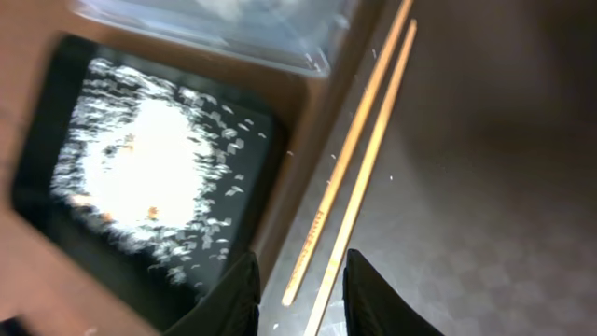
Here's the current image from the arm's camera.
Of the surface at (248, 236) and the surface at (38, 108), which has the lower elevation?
the surface at (248, 236)
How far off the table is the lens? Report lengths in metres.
0.212 meters
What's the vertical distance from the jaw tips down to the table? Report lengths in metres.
0.122 meters
